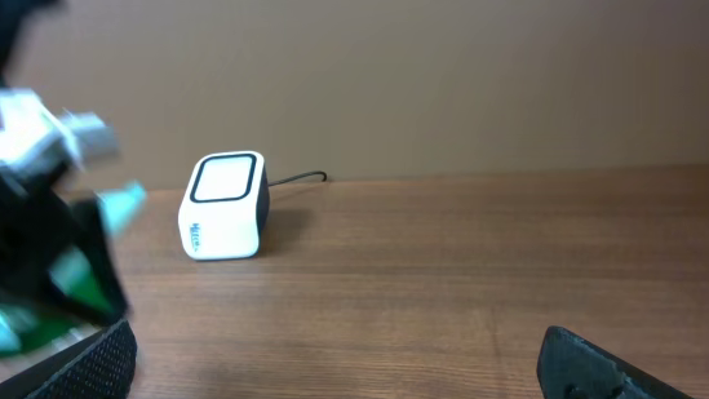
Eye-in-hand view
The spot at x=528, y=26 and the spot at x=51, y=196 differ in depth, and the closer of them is the spot at x=51, y=196.
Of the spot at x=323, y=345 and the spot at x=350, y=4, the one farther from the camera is the spot at x=350, y=4.
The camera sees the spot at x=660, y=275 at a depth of 39 cm.
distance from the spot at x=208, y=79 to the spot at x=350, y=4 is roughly 23 cm
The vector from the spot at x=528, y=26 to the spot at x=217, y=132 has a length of 45 cm.
